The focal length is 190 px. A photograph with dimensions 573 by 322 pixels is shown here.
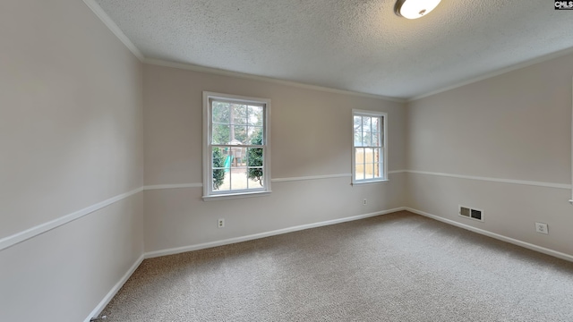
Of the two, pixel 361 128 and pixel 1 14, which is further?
pixel 361 128

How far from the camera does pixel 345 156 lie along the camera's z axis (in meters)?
3.66

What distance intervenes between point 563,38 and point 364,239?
3085mm

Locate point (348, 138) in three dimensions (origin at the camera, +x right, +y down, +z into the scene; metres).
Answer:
(1.18, -0.43, 3.68)

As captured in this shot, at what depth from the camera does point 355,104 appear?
3.75 meters

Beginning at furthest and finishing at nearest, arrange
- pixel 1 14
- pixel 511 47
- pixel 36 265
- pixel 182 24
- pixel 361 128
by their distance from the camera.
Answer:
pixel 361 128 → pixel 511 47 → pixel 182 24 → pixel 36 265 → pixel 1 14

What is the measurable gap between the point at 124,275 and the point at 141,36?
7.92 feet

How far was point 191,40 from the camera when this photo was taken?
2006 millimetres

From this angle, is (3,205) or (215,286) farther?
(215,286)

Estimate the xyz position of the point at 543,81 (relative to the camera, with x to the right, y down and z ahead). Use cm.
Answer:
(321, -99, 242)

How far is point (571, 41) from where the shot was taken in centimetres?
206

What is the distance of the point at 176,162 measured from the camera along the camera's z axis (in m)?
2.54

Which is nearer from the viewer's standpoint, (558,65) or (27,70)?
(27,70)

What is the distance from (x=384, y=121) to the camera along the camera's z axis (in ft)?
13.4

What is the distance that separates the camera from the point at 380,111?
13.1 ft

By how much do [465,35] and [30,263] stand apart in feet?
12.3

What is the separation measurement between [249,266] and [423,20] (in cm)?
301

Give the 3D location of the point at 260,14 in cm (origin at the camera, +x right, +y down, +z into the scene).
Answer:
(-22, -124, 164)

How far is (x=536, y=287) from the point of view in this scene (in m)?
1.82

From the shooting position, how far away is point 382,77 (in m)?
3.03

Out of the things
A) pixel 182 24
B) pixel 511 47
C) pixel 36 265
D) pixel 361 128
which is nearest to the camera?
pixel 36 265

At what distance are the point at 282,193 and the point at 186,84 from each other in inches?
81.5

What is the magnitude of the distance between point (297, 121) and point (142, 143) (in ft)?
7.13
